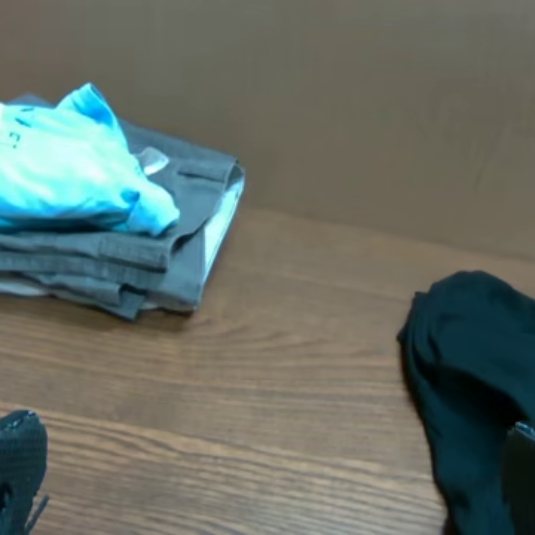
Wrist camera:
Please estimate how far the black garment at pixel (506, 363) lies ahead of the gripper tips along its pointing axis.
Approx. 236 mm
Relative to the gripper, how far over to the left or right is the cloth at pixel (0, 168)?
192 mm to the left
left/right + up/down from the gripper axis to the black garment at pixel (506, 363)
178 mm to the right, then 160 mm down
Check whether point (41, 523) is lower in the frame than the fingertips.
Yes
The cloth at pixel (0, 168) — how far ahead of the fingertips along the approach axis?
Approx. 256 mm
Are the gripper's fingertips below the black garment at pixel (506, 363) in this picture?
Yes
